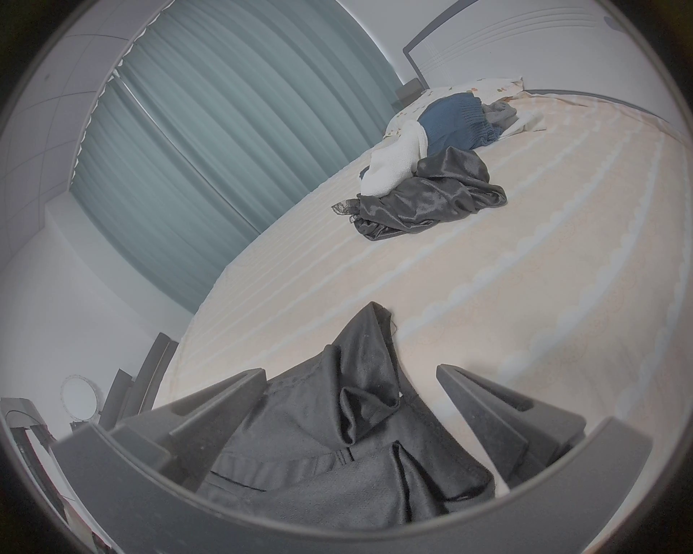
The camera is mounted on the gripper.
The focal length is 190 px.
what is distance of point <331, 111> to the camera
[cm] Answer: 109.5 centimeters
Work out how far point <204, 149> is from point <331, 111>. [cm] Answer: 103.7 centimeters
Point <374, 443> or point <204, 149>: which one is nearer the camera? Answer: point <374, 443>
